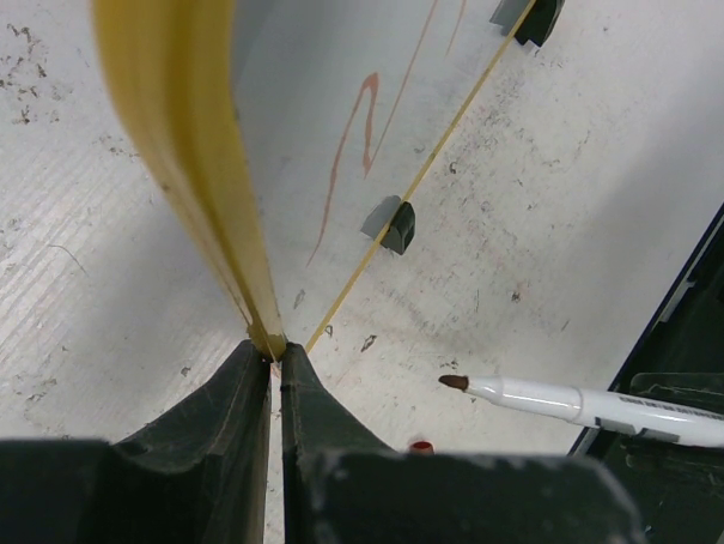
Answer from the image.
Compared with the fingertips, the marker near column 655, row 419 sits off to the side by 3.8 inches right.
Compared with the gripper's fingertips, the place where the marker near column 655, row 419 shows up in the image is lower.
